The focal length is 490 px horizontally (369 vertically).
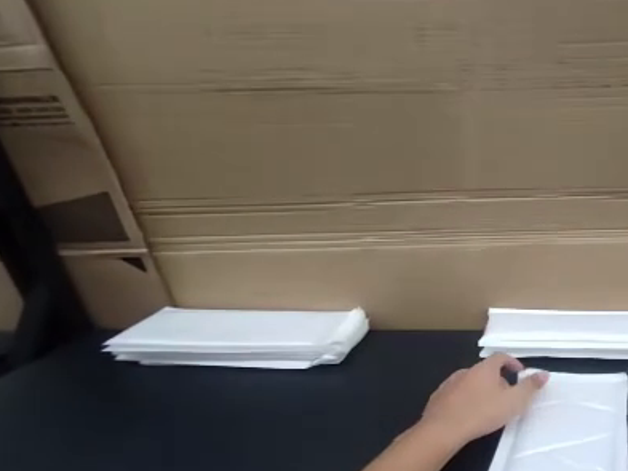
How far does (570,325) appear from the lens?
0.514 meters

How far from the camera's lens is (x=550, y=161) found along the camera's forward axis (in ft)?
1.674

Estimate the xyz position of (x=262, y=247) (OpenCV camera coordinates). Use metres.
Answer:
(-0.056, 0.021, 0.692)

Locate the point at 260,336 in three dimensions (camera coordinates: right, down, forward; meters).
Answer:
(-0.057, 0.155, 0.637)

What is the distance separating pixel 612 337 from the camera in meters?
0.476

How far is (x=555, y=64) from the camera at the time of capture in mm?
474

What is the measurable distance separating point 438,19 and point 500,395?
48.8 centimetres

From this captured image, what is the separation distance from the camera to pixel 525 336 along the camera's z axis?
0.517 m

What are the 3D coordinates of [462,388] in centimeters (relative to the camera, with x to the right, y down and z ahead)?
(11.6, 17.2, 40.3)

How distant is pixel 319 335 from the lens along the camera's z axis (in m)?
0.612

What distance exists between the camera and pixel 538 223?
536 millimetres

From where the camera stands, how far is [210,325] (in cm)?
67.5

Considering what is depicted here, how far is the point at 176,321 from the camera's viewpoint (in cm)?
69.5
